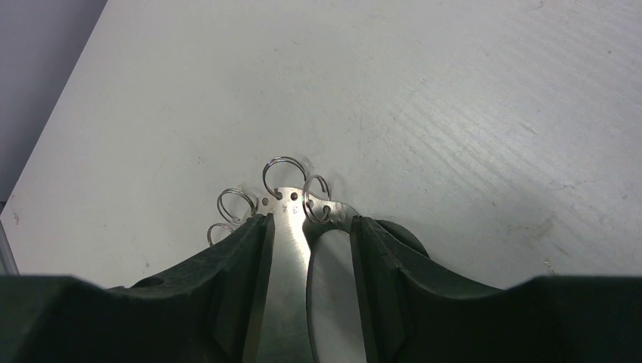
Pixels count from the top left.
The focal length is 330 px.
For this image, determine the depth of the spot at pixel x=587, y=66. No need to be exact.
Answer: About 12cm.
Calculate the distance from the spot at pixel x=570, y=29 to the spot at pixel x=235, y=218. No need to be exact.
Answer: About 18cm.
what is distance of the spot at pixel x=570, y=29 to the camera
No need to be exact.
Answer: About 12cm.
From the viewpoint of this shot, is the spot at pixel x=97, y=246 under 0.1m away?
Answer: No.
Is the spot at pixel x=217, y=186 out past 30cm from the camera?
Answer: No.
